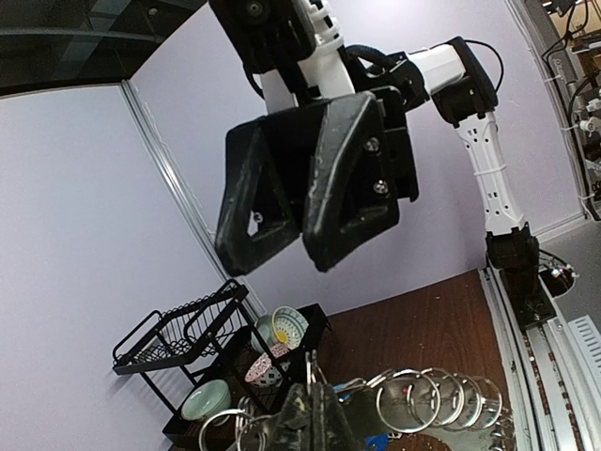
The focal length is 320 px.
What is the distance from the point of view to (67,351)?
0.489 m

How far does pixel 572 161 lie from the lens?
0.539 metres

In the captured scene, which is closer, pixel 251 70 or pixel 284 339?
pixel 251 70

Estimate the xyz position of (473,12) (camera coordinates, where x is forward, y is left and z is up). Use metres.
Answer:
(0.501, -0.353, 0.477)

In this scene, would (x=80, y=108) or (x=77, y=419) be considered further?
(x=80, y=108)

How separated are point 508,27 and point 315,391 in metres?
0.765

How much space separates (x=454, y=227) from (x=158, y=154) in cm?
86.2

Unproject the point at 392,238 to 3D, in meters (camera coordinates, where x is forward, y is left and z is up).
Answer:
(0.745, -0.201, -0.008)

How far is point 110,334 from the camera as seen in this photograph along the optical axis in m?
0.592

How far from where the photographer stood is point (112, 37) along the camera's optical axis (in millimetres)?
1983

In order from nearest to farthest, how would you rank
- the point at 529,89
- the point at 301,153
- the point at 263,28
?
the point at 263,28 < the point at 301,153 < the point at 529,89

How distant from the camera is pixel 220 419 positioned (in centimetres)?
54.8

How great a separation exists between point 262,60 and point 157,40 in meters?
3.192

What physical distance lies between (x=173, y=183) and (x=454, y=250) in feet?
2.687

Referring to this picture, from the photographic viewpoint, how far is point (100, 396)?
509 mm

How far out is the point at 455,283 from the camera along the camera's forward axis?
0.670 metres

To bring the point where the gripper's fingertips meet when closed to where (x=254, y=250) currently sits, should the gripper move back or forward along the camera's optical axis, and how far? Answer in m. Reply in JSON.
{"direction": "forward", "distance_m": 0.033}

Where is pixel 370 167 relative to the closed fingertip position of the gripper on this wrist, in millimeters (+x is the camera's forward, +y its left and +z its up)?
(45, -26, 82)

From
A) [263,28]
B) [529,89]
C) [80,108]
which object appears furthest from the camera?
[80,108]

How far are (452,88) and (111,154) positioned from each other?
2.764 ft

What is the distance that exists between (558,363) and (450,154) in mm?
472

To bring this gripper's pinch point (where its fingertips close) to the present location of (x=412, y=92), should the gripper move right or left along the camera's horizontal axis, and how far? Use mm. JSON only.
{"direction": "right", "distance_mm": 86}

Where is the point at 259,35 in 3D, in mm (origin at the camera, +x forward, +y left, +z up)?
(119, 22, 88)

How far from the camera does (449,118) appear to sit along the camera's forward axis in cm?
43.5

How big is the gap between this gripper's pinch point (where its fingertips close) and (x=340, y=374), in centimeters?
55.0

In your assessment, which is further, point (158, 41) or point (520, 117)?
point (158, 41)

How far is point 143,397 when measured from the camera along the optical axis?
0.594m
